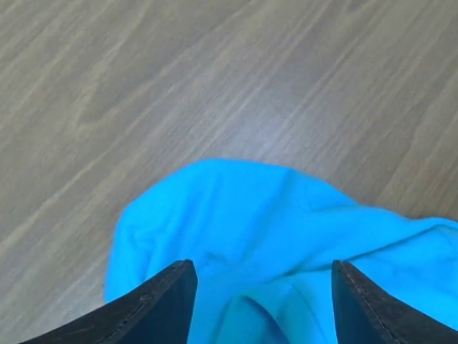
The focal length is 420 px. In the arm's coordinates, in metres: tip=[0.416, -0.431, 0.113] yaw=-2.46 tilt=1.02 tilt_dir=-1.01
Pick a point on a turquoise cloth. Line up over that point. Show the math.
Turquoise cloth: at (262, 230)
Where the gripper would land: (247, 270)
Error right in the picture ≈ 0.008 m
Error up in the picture ≈ 0.019 m
Picture right, in the arm's axes = (cos(yaw), sin(yaw)) = (cos(-2.46), sin(-2.46)) = (-0.777, -0.630)
Picture up, in the arm's axes = (-sin(yaw), cos(yaw)) = (0.630, -0.777)
Move = error right · picture right + error up · picture up = 0.008 · (-0.777, -0.630) + 0.019 · (0.630, -0.777) = (0.006, -0.020) m
Goal = tip + move = (0.416, -0.431) + (0.006, -0.020) = (0.422, -0.451) m
Distance to move = √(0.006² + (-0.020)²) = 0.021 m
Lined up to begin with (within 0.02 m)? 0.021 ≥ 0.02, so no
